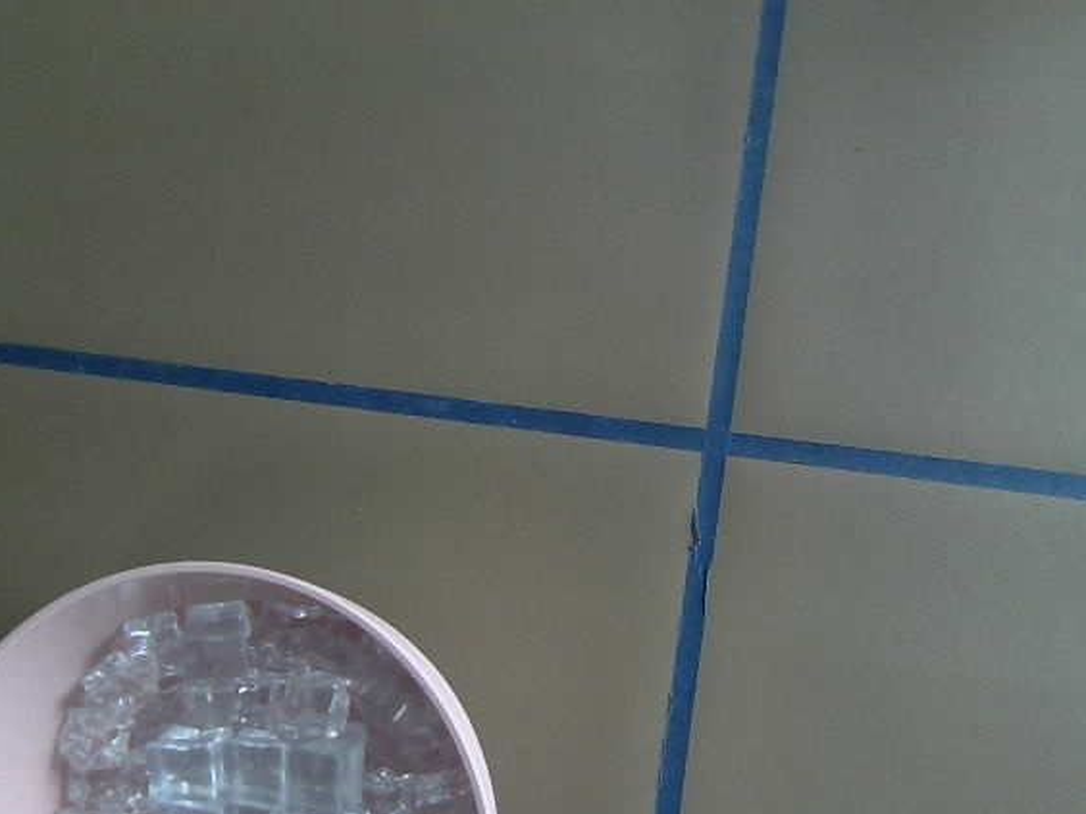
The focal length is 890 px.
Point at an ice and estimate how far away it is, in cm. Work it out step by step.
Position in the image: (97, 730)
Endpoints: (60, 737), (128, 737)
Span in pixels = 128 - 60 = 68 px
Actual span ≈ 2.6 cm
Depth = focal length * actual span / span in pixels = 890 * 2.6 / 68 = 34.0 cm
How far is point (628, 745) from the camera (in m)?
0.37
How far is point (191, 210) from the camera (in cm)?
40.8
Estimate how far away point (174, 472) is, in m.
0.40
